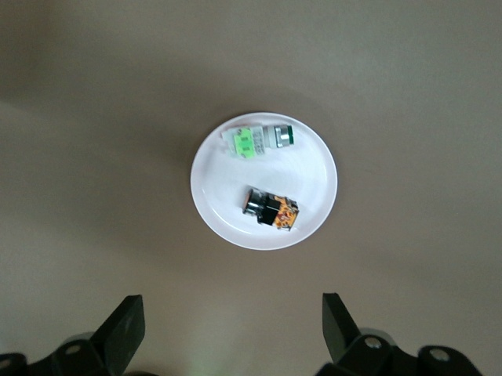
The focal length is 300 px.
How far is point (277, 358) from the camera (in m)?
0.512
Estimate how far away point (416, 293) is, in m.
0.451
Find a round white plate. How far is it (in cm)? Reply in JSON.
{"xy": [299, 171], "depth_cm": 39.0}
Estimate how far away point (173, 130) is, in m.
0.381
